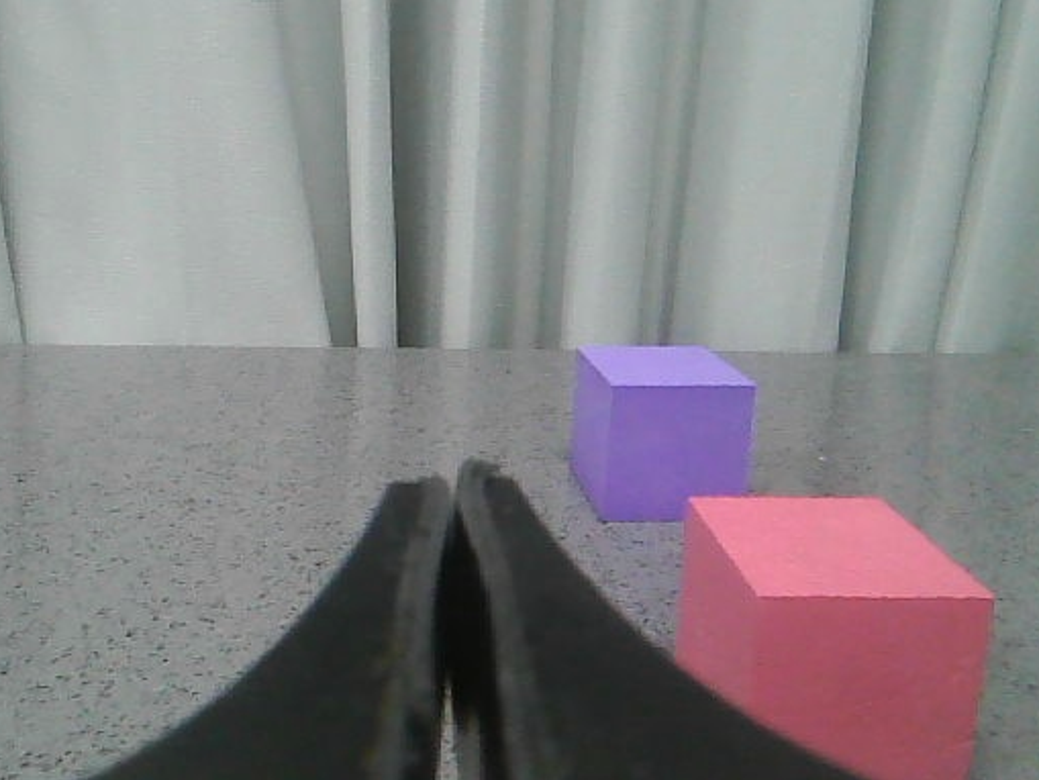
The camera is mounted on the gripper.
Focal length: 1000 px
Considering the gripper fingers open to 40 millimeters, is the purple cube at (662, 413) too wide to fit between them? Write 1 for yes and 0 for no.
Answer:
1
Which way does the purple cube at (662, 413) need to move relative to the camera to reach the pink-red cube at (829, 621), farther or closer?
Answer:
closer
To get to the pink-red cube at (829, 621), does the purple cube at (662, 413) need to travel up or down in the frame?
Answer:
down
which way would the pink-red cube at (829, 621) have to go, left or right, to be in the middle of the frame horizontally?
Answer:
left
